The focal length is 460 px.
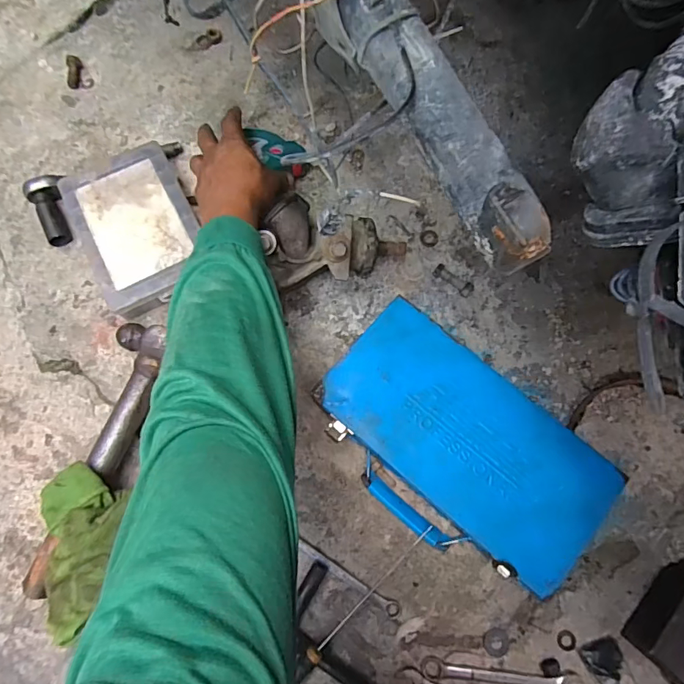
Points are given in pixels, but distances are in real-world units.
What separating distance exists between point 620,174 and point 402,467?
333mm

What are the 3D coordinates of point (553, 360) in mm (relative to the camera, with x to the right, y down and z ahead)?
(256, 22, 559)

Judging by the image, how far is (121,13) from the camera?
73.2 cm

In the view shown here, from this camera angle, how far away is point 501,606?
0.49 m

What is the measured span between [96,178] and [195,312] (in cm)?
37.2

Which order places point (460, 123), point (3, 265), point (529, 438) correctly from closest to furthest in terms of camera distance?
point (460, 123), point (529, 438), point (3, 265)

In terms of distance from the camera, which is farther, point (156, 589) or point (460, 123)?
point (460, 123)

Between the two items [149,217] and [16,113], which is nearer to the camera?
[149,217]

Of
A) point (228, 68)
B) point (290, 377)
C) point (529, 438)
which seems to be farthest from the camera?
point (228, 68)

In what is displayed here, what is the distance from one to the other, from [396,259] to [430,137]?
0.33 metres

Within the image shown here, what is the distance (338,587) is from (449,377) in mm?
267

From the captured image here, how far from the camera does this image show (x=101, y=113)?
66.6 cm

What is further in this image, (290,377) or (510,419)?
(510,419)

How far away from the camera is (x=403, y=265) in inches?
23.23

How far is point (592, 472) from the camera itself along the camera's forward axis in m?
0.47

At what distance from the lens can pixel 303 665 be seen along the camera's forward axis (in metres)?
0.47

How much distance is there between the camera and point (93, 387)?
589 millimetres

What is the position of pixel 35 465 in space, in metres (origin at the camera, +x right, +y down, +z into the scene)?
(-0.374, 0.151, 0.565)

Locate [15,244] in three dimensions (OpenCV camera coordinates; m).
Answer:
(-0.424, -0.127, 0.601)

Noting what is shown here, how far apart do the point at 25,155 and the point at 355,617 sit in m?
0.74

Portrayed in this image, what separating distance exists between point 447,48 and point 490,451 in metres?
0.58

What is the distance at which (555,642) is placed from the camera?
0.50 metres

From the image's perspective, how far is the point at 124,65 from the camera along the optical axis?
694mm
